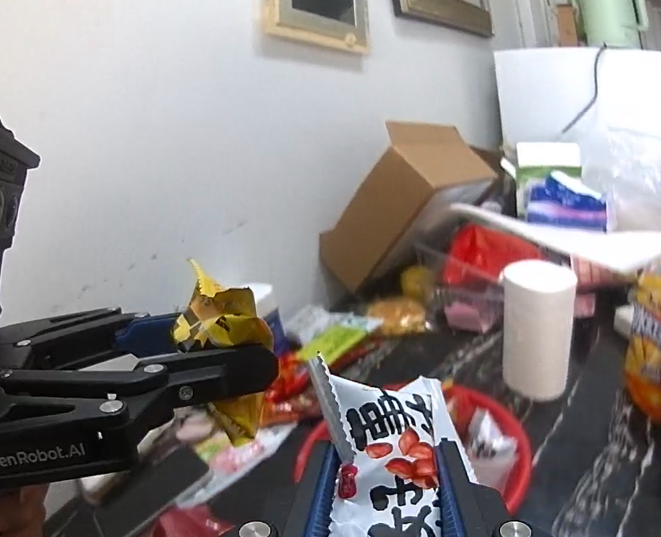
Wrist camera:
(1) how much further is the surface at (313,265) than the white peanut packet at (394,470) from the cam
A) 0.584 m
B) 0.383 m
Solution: A
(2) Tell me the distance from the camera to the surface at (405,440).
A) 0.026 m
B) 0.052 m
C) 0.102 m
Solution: C
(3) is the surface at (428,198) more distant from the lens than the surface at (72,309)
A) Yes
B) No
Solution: A
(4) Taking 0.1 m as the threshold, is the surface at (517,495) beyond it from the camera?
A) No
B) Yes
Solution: B
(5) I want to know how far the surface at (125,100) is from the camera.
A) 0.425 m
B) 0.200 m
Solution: A
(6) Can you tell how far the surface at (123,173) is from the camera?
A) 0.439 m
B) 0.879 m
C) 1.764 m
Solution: A
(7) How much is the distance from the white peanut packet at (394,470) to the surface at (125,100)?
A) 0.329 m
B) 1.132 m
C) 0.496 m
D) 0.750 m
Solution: C
